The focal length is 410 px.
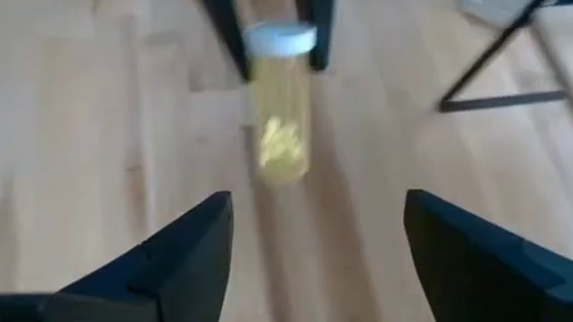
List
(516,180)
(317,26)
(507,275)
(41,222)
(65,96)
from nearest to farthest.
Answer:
(507,275)
(317,26)
(41,222)
(65,96)
(516,180)

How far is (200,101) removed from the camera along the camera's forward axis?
383 mm

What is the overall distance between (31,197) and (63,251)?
5.2 centimetres

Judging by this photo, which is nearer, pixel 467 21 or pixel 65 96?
pixel 65 96

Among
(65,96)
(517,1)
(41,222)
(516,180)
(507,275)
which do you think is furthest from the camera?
(517,1)

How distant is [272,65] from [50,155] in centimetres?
26.5

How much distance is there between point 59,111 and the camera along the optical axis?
358 mm

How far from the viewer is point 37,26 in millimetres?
387

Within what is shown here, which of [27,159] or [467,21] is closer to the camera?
[27,159]

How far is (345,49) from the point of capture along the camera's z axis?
1.412ft

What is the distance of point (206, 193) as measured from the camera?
35.0cm

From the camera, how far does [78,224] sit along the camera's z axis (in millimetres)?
325

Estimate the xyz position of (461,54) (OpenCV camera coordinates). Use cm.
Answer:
(19.4, -11.8, 45.1)

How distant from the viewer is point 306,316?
326 mm

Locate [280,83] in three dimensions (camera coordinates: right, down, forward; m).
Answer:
(-0.002, -0.031, 0.164)

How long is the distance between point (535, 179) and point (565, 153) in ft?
0.17

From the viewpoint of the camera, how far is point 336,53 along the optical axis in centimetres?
42.6

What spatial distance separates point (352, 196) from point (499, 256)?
30.1 centimetres

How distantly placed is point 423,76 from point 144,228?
0.31 meters

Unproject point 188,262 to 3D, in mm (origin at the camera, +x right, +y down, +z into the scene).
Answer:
(-16, 17, 70)

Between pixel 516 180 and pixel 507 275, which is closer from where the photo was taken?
pixel 507 275

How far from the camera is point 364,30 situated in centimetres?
44.4

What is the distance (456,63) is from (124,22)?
0.35m
